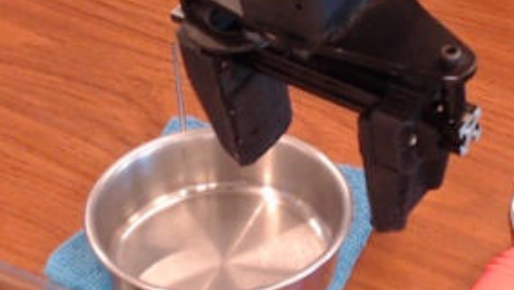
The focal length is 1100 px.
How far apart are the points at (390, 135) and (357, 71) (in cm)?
2.6
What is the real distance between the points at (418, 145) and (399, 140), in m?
0.009
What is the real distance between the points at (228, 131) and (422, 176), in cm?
6.1
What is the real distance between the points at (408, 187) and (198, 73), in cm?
7.3
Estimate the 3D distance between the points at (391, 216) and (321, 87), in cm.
4.1
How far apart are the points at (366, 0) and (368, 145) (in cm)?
3.8
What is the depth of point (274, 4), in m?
0.28
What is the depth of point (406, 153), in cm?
28.4
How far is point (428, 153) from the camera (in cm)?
29.4
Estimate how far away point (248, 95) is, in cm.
33.3
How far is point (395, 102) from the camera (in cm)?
28.3
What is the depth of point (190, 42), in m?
0.32
